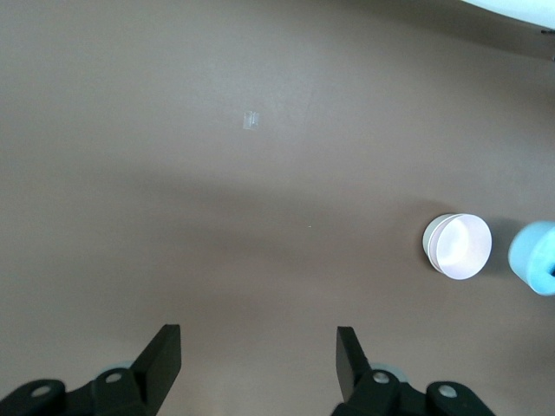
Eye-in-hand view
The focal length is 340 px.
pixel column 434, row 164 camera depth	62 centimeters
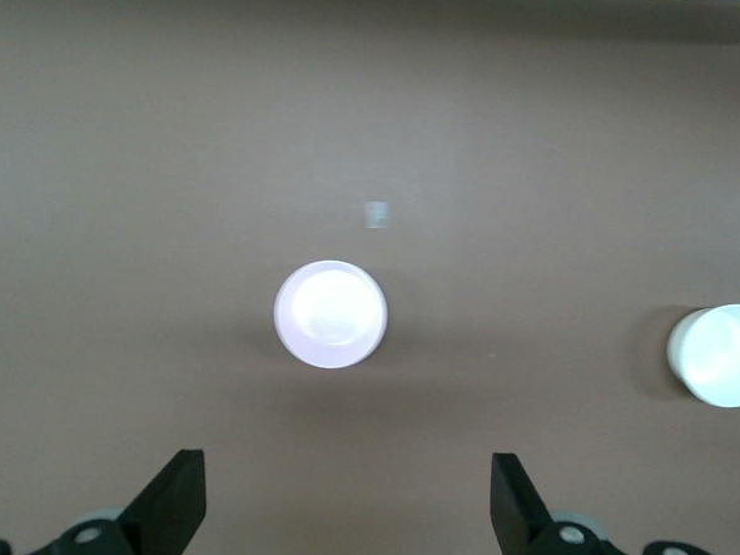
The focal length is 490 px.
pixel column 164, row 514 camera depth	12 centimeters
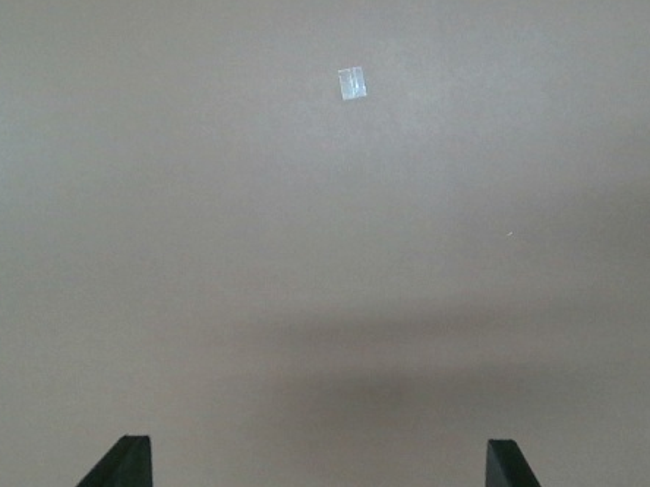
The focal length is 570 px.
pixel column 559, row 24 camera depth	52 centimeters
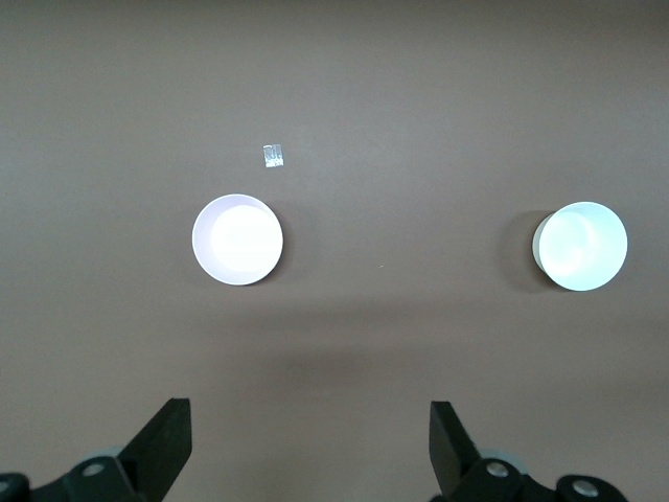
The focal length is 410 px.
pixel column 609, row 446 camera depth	61 centimeters
